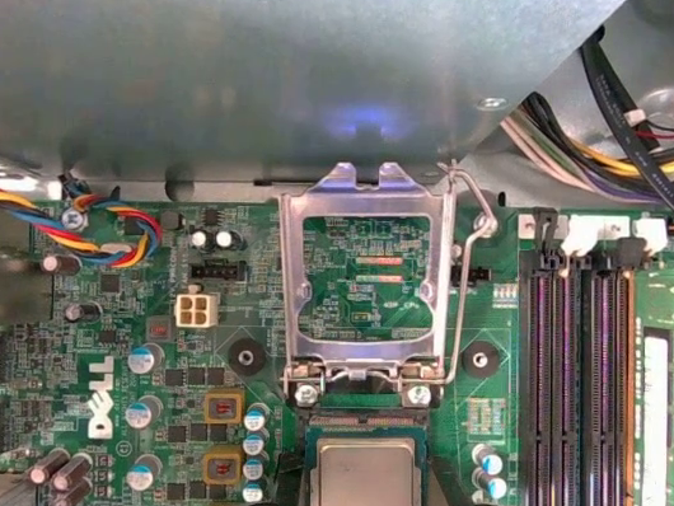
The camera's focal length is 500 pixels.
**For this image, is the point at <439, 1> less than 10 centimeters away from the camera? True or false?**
true

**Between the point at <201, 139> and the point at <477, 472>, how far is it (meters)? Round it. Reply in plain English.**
The point at <477, 472> and the point at <201, 139> are 0.13 meters apart.

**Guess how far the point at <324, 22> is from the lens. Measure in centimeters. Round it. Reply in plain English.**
The distance between the lens and the point at <324, 22> is 7 centimeters.

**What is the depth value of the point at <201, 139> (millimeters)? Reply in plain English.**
The camera is separated from the point at <201, 139> by 124 millimeters.

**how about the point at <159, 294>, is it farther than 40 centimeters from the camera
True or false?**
false

